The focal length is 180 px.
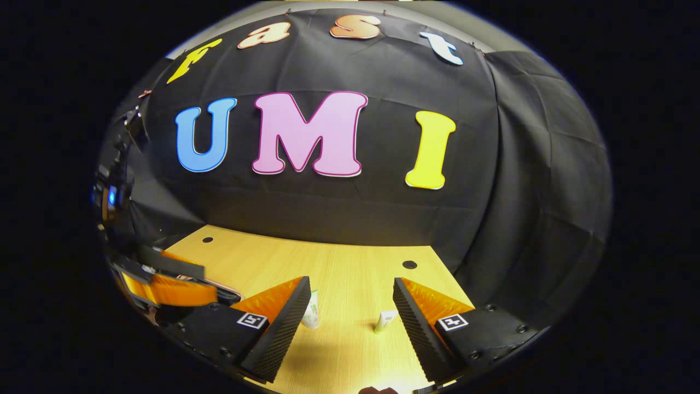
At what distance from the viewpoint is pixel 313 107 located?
46.9cm

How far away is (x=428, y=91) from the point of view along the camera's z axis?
457mm

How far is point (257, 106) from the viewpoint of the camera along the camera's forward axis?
1.473 ft

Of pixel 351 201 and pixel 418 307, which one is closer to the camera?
pixel 418 307

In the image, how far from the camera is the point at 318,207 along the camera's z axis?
604mm

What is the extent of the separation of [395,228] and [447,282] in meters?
0.306

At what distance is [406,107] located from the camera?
1.571ft

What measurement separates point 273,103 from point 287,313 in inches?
24.41

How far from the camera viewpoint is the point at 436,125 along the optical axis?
0.497 m

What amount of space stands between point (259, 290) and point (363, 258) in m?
0.385

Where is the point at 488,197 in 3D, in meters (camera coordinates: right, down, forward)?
(0.603, -0.022, 0.603)

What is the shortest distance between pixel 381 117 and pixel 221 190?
0.674m

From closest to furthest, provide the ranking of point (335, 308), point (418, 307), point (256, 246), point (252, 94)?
point (418, 307) < point (335, 308) < point (252, 94) < point (256, 246)

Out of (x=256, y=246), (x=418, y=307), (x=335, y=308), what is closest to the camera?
(x=418, y=307)

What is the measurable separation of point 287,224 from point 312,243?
13.6 centimetres

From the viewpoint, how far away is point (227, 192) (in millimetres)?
570

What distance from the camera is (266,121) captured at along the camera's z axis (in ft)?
1.549

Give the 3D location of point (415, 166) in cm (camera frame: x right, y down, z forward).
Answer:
(21.5, -13.3, 54.9)

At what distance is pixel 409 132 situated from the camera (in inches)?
20.00

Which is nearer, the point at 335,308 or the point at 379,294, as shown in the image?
the point at 335,308

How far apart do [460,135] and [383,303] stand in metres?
0.678

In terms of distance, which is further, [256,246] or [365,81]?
[256,246]

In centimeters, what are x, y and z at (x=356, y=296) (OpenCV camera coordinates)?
(1.4, 30.0, 42.0)
